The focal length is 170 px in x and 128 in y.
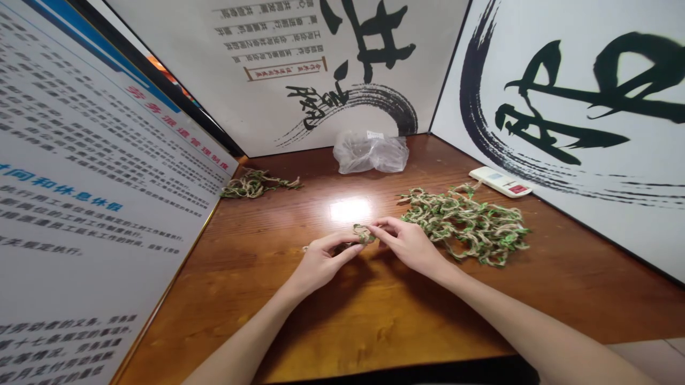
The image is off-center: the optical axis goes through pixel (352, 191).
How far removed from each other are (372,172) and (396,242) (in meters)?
0.298

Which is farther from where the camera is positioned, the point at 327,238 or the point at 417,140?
the point at 417,140

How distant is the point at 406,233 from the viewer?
0.243 meters

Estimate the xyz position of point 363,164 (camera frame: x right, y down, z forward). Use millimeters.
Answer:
(31, -101, 476)

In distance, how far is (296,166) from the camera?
0.609 meters

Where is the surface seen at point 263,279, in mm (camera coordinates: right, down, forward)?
(-156, 206, 297)

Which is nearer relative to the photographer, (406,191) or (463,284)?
(463,284)

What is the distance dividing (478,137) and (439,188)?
225 millimetres

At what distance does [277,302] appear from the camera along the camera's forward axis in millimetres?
216

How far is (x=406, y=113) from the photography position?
566 mm

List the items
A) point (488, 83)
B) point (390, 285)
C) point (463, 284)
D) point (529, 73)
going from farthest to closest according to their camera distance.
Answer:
1. point (488, 83)
2. point (529, 73)
3. point (390, 285)
4. point (463, 284)

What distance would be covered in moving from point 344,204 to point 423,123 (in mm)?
499

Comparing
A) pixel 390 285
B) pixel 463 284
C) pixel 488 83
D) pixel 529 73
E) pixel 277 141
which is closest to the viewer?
pixel 463 284

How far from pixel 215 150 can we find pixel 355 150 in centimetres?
42.4

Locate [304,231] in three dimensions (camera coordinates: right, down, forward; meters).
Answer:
(-0.102, 0.114, 0.360)

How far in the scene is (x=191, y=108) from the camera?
52.5 cm

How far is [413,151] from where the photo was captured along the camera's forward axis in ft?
1.841

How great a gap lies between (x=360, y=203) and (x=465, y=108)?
0.450m

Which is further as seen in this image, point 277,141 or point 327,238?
point 277,141

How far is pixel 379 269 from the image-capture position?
29.1cm

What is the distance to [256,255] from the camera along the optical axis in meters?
0.334

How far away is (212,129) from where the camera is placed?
578mm

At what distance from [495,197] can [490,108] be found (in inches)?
10.88
